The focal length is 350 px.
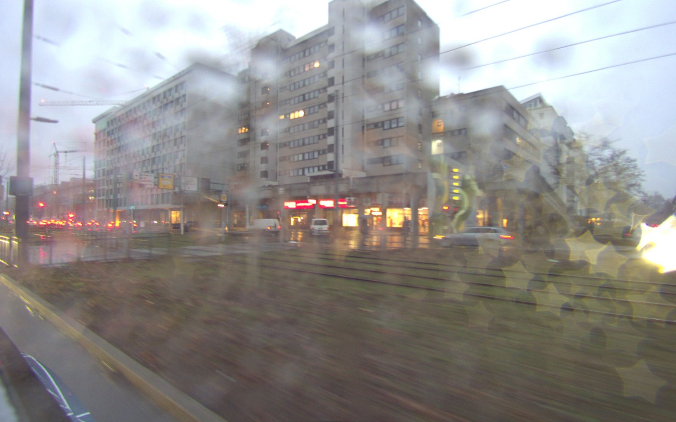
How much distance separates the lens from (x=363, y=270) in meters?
11.4

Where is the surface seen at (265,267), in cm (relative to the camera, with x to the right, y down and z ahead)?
(-225, 188, 1172)

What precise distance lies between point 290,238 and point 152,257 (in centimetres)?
1293

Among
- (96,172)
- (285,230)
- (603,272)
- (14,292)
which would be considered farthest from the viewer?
(285,230)

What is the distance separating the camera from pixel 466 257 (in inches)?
625

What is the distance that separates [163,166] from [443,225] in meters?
34.3

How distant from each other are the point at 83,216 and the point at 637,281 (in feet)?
187

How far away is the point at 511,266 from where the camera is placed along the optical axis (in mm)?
12186

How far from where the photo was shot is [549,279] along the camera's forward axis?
387 inches

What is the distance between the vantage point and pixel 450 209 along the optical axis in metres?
28.7

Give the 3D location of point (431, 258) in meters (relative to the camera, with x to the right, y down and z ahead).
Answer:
(4.28, 2.06, 15.24)

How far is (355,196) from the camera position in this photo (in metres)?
42.6

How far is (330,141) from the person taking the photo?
58567mm

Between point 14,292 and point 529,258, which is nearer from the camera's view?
point 14,292

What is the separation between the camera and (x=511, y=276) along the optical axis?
10254 mm

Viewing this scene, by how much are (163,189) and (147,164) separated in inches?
134

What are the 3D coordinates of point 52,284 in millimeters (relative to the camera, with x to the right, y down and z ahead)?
(-6143, 1602, 7710)

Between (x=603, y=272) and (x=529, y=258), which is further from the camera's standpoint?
(x=529, y=258)

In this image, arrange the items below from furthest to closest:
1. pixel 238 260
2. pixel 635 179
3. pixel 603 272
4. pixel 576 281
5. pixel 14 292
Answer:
pixel 635 179, pixel 238 260, pixel 603 272, pixel 576 281, pixel 14 292

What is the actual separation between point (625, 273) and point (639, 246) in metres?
23.9

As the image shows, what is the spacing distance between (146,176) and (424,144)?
40424 millimetres

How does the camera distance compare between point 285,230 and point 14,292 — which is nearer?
point 14,292

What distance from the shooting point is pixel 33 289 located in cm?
724
